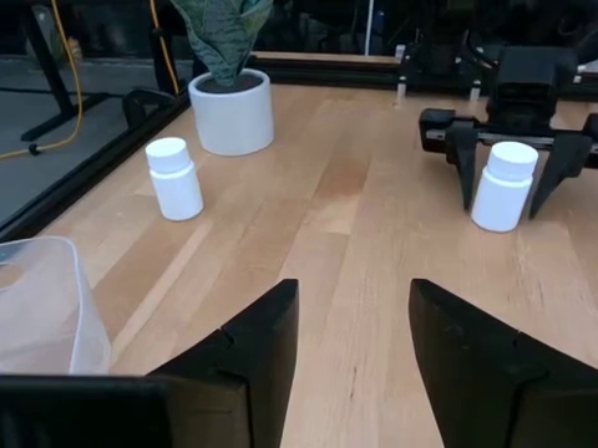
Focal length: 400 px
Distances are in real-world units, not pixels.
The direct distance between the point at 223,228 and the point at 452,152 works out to 232 mm.
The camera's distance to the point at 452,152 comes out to 392 mm.
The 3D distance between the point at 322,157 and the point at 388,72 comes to 256 mm.
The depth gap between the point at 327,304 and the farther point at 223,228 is 75 mm.
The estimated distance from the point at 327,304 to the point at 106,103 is 2908 mm.
